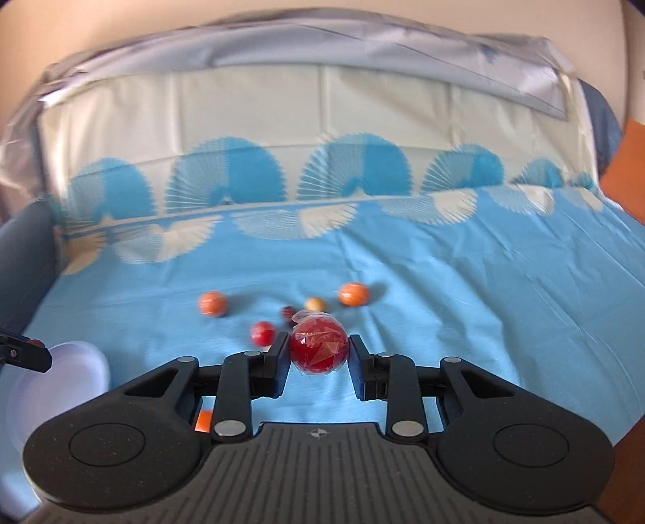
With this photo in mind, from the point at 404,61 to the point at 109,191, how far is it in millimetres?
715

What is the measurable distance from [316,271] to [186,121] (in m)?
0.416

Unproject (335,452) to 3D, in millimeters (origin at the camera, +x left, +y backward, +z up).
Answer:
(-3, -51, -35)

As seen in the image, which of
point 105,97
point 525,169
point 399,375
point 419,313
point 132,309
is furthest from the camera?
point 525,169

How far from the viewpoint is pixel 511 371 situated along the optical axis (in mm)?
284

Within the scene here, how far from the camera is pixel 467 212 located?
59.6 centimetres

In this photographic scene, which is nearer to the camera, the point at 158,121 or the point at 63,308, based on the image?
the point at 63,308

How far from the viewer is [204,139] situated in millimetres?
552

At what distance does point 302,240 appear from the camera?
544mm

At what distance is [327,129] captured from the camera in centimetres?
58.9

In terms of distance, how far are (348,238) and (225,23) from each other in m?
0.586

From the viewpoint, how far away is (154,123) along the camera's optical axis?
0.513 metres

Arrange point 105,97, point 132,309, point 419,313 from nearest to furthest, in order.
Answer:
point 419,313 < point 132,309 < point 105,97

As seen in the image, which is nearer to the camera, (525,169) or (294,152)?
(294,152)

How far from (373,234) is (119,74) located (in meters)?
0.643

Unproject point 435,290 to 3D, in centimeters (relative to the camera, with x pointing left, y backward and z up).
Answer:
(-16.7, -41.5, -2.9)

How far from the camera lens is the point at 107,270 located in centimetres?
50.4

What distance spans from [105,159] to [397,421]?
725mm

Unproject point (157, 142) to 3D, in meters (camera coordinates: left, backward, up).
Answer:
(0.344, -0.532, 0.270)

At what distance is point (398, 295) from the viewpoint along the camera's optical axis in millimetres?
411

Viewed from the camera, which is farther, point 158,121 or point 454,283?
point 158,121

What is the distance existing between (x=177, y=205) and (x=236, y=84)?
0.948 feet

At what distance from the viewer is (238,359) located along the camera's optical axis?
9.3 cm
